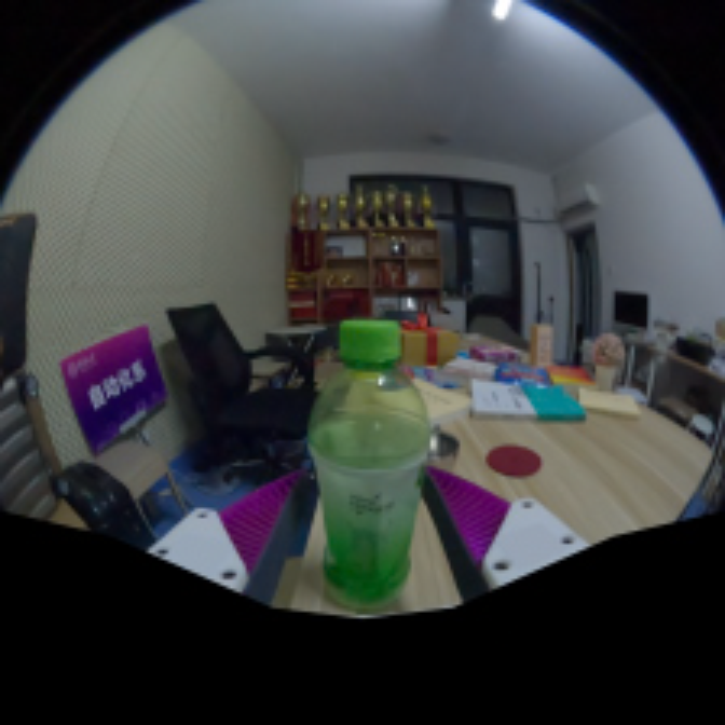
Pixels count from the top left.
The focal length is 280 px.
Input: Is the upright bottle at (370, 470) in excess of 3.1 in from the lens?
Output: Yes
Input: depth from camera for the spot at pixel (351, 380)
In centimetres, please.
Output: 13.6 cm
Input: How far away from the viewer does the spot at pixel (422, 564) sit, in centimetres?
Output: 19.8 cm
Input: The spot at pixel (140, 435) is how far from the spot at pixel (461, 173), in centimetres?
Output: 417.8 cm
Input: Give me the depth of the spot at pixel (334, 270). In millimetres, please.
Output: 3143 mm
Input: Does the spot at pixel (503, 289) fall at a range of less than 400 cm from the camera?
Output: Yes
